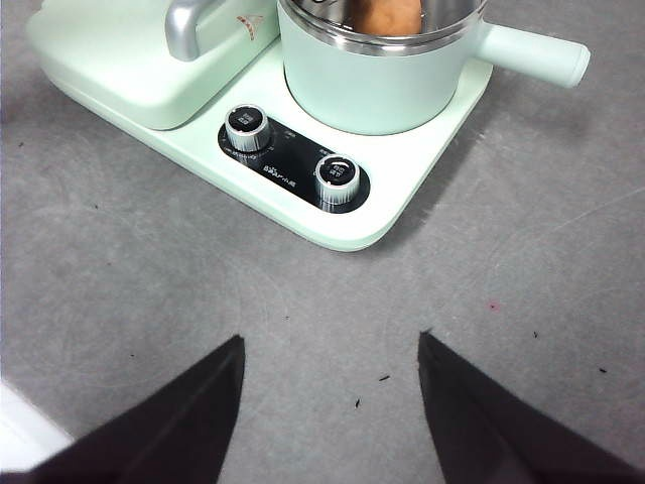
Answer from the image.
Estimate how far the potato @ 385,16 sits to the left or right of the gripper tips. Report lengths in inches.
1.5 in right
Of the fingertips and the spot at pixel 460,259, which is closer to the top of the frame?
the spot at pixel 460,259
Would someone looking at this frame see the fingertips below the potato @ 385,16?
yes
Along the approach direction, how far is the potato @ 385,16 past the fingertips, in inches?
10.2 in
